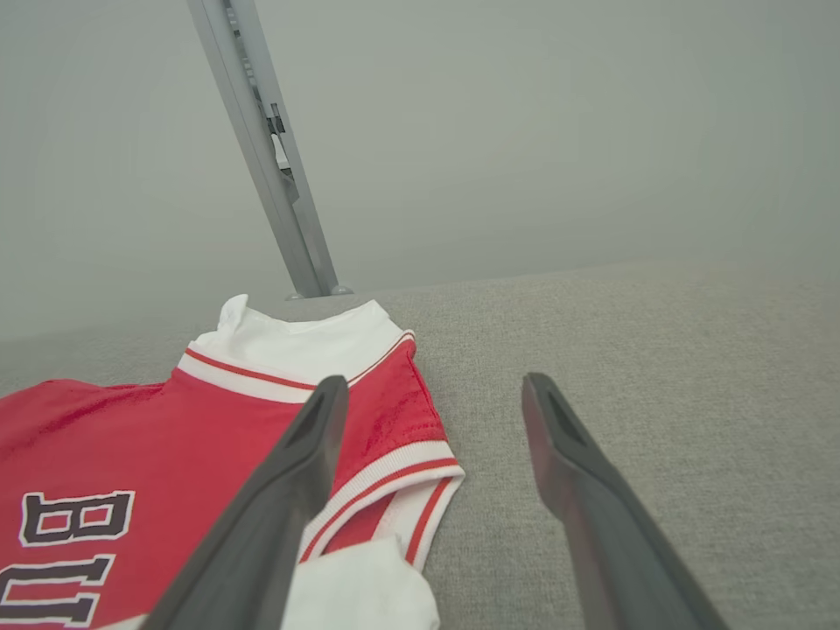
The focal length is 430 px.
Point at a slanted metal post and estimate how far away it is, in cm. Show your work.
Pixel: (264, 150)
Edge pixels: (243, 155), (294, 138)
Size in the image = √((294 - 243)² + (155 - 138)²) = 54 px
Physical size ≈ 7.3 cm
Depth = focal length × physical size / size in the image = 430 × 7.3 / 54 = 58.1 cm
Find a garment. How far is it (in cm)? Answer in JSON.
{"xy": [87, 437], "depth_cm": 23.2}
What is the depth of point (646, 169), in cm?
54.1
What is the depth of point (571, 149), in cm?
53.7
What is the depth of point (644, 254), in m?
0.604
